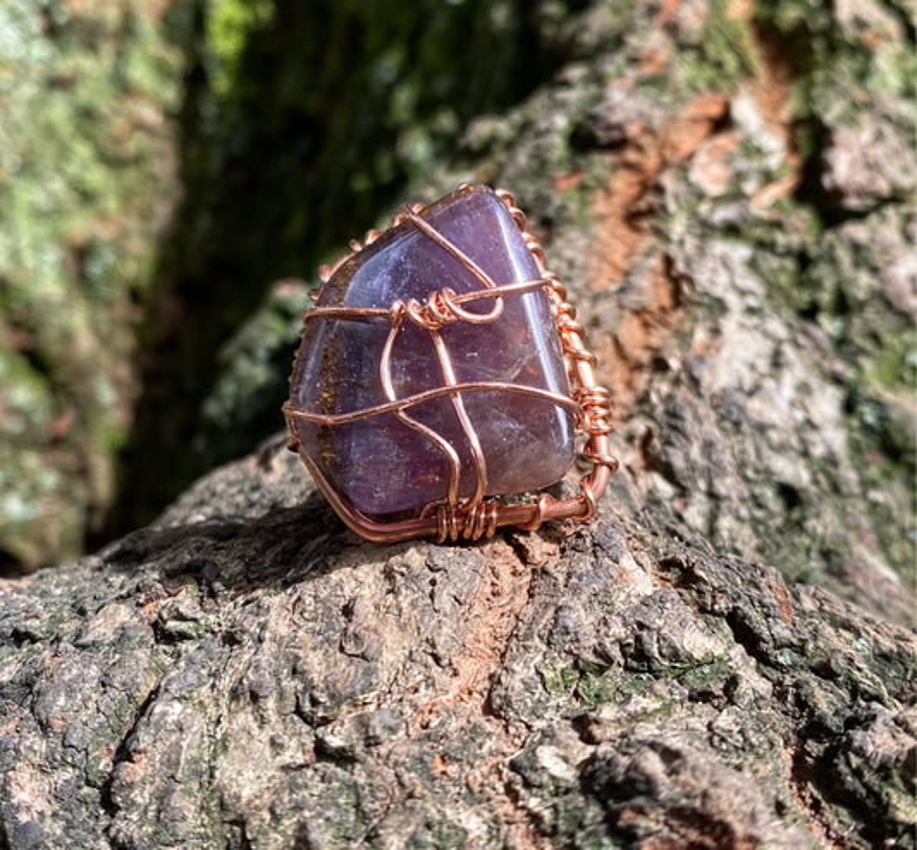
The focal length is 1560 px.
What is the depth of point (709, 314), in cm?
15.4
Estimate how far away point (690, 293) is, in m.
0.155
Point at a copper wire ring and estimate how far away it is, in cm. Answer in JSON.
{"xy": [432, 320], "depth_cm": 12.8}
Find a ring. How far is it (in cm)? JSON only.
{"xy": [446, 381], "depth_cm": 12.8}
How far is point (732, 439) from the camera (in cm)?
14.5
